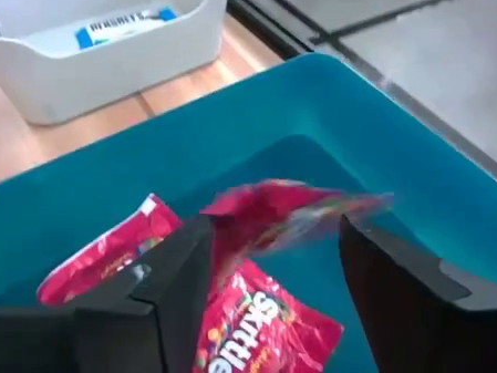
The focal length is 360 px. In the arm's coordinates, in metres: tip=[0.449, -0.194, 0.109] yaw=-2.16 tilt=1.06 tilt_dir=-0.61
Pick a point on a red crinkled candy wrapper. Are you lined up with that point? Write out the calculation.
Red crinkled candy wrapper: at (266, 334)
Spot straight below the gripper: (265, 331)
Offset right in the picture ≈ 0.000 m
Offset up in the picture ≈ -0.002 m
Picture right, in the arm's axes = (cos(yaw), sin(yaw)) = (cos(-2.16), sin(-2.16)) = (-0.556, -0.831)
Picture up, in the arm's axes = (-sin(yaw), cos(yaw)) = (0.831, -0.556)
Move = offset right × picture right + offset up × picture up = 0.000 × (-0.556, -0.831) + (-0.002) × (0.831, -0.556) = (-0.002, 0.001) m
New position = tip + move = (0.449, -0.194) + (-0.002, 0.001) = (0.447, -0.193) m
Length of the move = √((-0.002)² + 0.001²) = 0.002 m
Lined up (within 0.02 m)? 0.002 < 0.02, so yes
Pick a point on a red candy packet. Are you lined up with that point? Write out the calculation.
Red candy packet: at (137, 234)
Spot straight below the gripper: (265, 331)
Offset right in the picture ≈ -0.075 m
Offset up in the picture ≈ 0.053 m
Picture right, in the arm's axes = (cos(yaw), sin(yaw)) = (cos(-2.16), sin(-2.16)) = (-0.556, -0.831)
Picture up, in the arm's axes = (-sin(yaw), cos(yaw)) = (0.831, -0.556)
Move = offset right × picture right + offset up × picture up = -0.075 × (-0.556, -0.831) + 0.053 × (0.831, -0.556) = (0.086, 0.033) m
New position = tip + move = (0.449, -0.194) + (0.086, 0.033) = (0.535, -0.161) m
Length of the move = √(0.086² + 0.033²) = 0.092 m
Lined up (within 0.02 m)? 0.092 ≥ 0.02, so no
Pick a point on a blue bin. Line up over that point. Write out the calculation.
Blue bin: at (302, 124)
Spot straight below the gripper: (265, 331)
Offset right in the picture ≈ 0.030 m
Offset up in the picture ≈ 0.149 m
Picture right, in the arm's axes = (cos(yaw), sin(yaw)) = (cos(-2.16), sin(-2.16)) = (-0.556, -0.831)
Picture up, in the arm's axes = (-sin(yaw), cos(yaw)) = (0.831, -0.556)
Move = offset right × picture right + offset up × picture up = 0.030 × (-0.556, -0.831) + 0.149 × (0.831, -0.556) = (0.107, -0.108) m
New position = tip + move = (0.449, -0.194) + (0.107, -0.108) = (0.556, -0.302) m
Length of the move = √(0.107² + (-0.108)²) = 0.152 m
Lined up before moving (within 0.02 m)? 0.152 ≥ 0.02, so no
